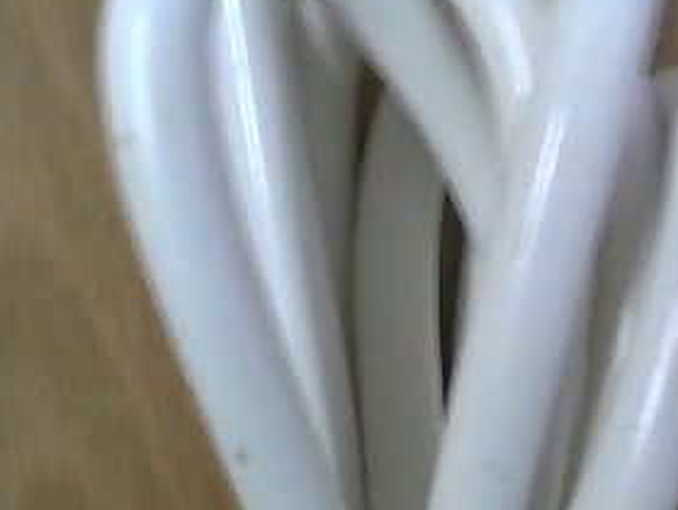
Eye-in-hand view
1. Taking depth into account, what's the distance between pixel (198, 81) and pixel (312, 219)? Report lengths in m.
Around 0.017 m, point to point.
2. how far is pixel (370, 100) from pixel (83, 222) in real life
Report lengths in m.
About 0.029 m, straight-line.
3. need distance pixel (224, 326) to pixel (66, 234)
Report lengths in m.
Roughly 0.035 m.
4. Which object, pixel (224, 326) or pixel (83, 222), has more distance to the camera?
Pixel (83, 222), by depth.
